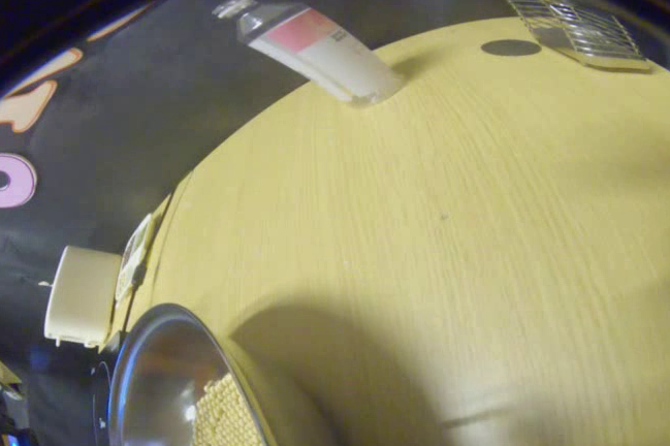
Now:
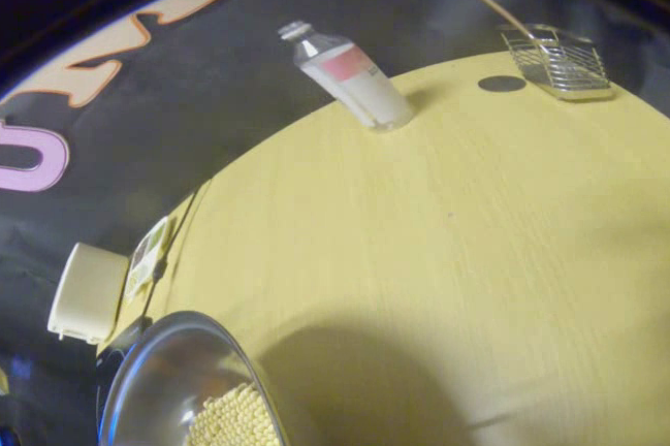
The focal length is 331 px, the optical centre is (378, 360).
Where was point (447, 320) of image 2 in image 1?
[441, 305]
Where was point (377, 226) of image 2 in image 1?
[360, 206]
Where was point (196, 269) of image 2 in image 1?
[178, 265]
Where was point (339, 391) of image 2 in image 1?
[332, 386]
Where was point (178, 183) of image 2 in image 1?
[159, 179]
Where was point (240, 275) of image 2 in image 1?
[225, 267]
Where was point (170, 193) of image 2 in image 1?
[153, 189]
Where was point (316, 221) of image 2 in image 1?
[297, 205]
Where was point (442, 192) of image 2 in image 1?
[427, 164]
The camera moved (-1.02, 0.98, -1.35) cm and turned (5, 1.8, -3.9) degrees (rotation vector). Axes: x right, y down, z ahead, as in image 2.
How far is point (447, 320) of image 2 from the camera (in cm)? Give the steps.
Same point in image 1: (441, 305)
Lens distortion: too large to triangulate
Estimated depth: about 17.8 cm
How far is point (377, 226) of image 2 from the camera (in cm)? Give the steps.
Same point in image 1: (360, 206)
Lens distortion: too large to triangulate
Estimated depth: about 21.6 cm
